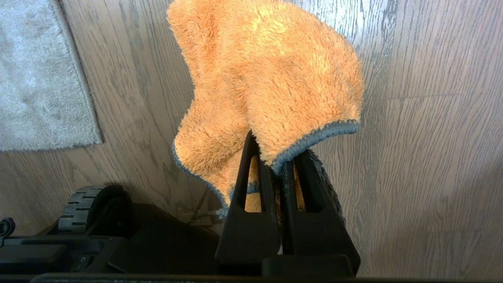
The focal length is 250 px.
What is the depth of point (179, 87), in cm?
44.9
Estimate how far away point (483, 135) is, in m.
0.465
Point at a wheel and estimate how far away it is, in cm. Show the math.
Pixel: (96, 211)
Edge pixels: (63, 210), (131, 210)
Size in the image = 131 - 63 = 68 px
Real size ≈ 12.4 cm
Distance = focal length * real size / size in the image = 250 * 12.4 / 68 = 45.6 cm
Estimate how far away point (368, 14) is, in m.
0.394
